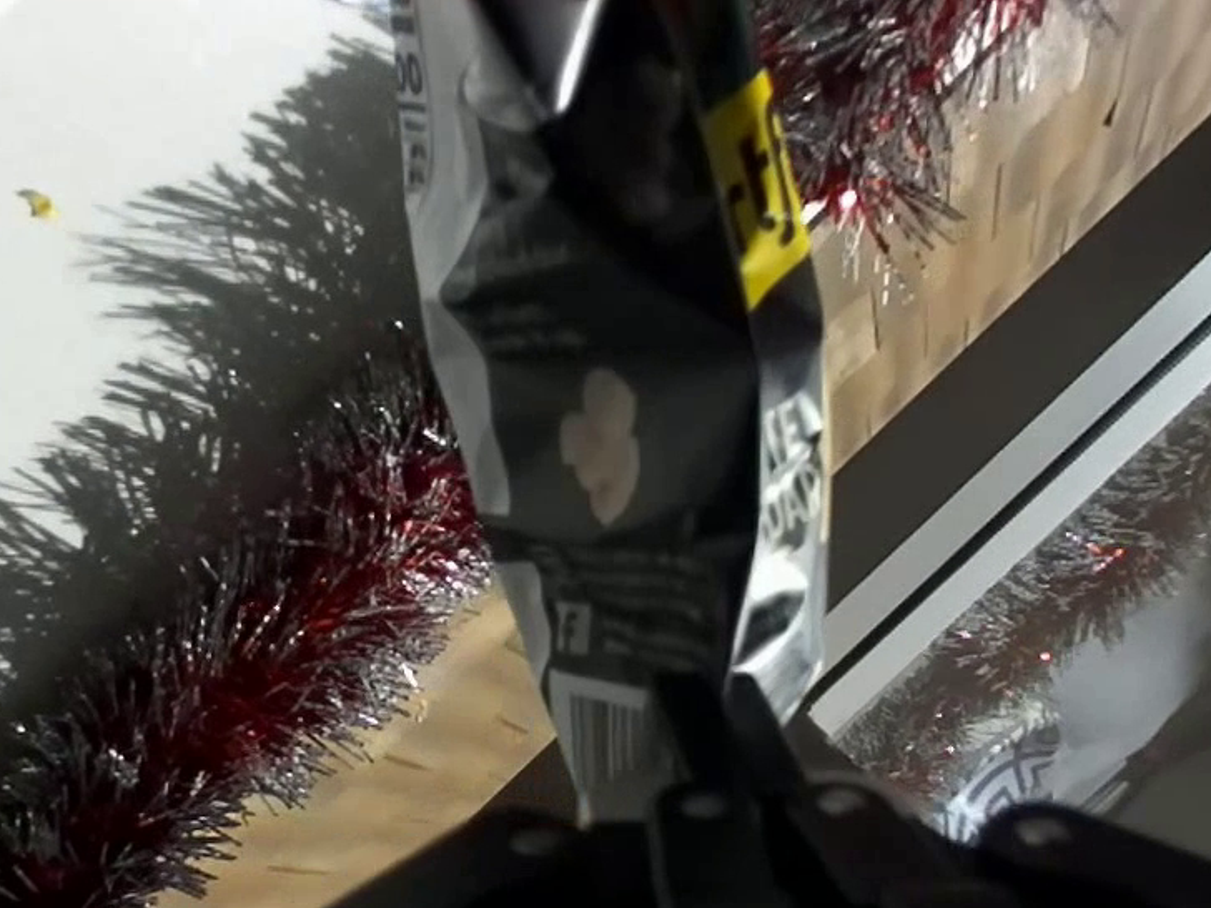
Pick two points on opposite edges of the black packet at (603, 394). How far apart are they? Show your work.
Physical size ≈ 4.7 cm
Opposite edges: (453, 416), (819, 363)
Size in the image = √((819 - 453)² + (416 - 363)²) = 370 px
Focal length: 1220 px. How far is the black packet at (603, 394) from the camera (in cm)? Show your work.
Distance = focal length · physical size / size in the image = 1220 · 4.7 / 370 = 15.5 cm
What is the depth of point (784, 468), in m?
0.14
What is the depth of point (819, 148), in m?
0.35
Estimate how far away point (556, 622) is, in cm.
16.4
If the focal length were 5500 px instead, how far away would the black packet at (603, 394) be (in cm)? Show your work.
Distance = focal length · physical size / size in the image = 5500 · 4.7 / 370 = 69.9 cm
